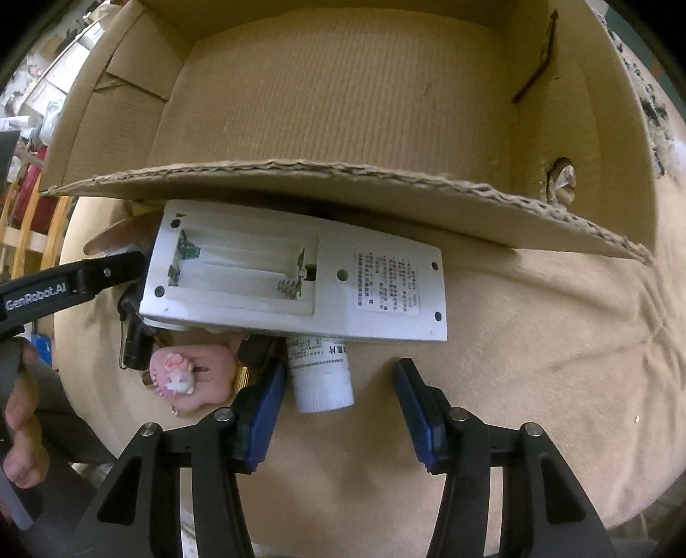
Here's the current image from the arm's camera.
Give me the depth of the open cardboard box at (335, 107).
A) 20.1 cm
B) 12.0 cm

B)

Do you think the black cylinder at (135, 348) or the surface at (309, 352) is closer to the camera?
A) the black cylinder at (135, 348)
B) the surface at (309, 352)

B)

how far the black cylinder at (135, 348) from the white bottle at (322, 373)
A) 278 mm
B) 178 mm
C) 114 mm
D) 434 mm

C)

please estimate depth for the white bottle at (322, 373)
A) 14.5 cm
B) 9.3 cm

B)

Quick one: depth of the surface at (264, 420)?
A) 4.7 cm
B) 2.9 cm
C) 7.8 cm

C)

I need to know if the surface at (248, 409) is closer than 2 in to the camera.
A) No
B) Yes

A)

